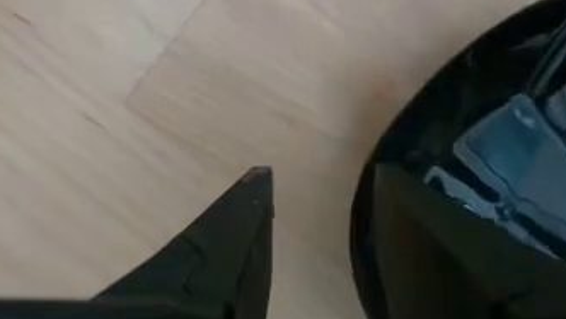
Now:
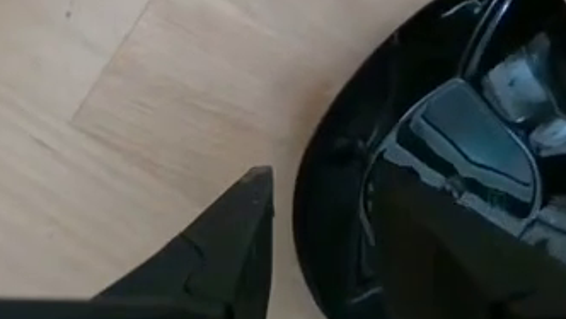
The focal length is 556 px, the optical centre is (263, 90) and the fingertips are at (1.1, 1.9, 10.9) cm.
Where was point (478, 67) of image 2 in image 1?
[547, 85]
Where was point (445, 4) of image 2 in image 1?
[528, 17]
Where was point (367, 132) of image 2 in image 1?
[433, 142]
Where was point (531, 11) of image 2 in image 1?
out of view
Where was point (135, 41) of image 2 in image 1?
[196, 25]
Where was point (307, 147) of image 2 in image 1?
[373, 151]
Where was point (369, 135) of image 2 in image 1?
[434, 145]
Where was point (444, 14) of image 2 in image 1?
[524, 27]
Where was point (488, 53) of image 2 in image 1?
[560, 71]
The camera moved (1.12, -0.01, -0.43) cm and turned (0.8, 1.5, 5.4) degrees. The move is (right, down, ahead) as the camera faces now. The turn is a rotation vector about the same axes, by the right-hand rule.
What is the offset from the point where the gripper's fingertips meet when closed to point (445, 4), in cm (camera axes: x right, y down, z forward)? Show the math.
Match in image 1: (528, 17)
Lens distortion: small
Corrected for the turn = (528, 17) rotated by (-0.8, -1.5, -5.4) degrees = (502, 2)
Shift in x = 502 - 445 = 57 px
Pixels from centre = 502 - 263 = 239 px
Depth = (focal length × move right - pixels from centre × move ahead) / shift = (556 × 1.12 - 239 × (-0.43)) / 57 = (622.72 - (-102.77)) / 57 = 725.49 / 57 = 12.7 cm
Right of the camera = (x - centre x) × depth / focal length = (445 - 263) × 12.7 / 556 = 4.2 cm
Down from the camera = (y - centre y) × depth / focal length = (4 - 90) × 12.7 / 556 = -2.0 cm
Offset = (right, down, depth) - fingertips = (4.2, -2.0, 12.7) - (1.1, 1.9, 10.9) = (3.1, -3.9, 1.8) cm
Would closing now pinch that exact spot? no
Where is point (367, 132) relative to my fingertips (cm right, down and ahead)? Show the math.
Match in image 1: (433, 142)
Lens distortion: small
Corrected for the turn = (433, 142) rotated by (-0.8, -1.5, -5.4) degrees = (422, 134)
Shift in x = 422 - 367 = 55 px
Pixels from centre = 422 - 263 = 159 px
Depth = (focal length × move right - pixels from centre × move ahead) / shift = (556 × 1.12 - 159 × (-0.43)) / 55 = (622.72 - (-68.37)) / 55 = 691.09 / 55 = 12.6 cm
Right of the camera = (x - centre x) × depth / focal length = (367 - 263) × 12.6 / 556 = 2.4 cm
Down from the camera = (y - centre y) × depth / focal length = (132 - 90) × 12.6 / 556 = 1.0 cm
Offset = (right, down, depth) - fingertips = (2.4, 1.0, 12.6) - (1.1, 1.9, 10.9) = (1.3, -0.9, 1.7) cm
Would closing now pinch that exact spot? no
